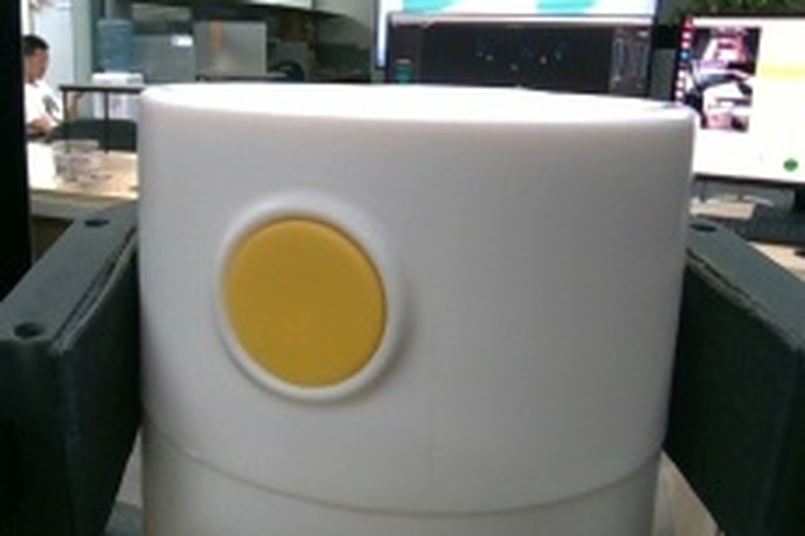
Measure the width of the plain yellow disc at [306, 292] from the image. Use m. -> 0.014 m
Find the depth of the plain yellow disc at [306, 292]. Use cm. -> The depth is 6.6 cm.
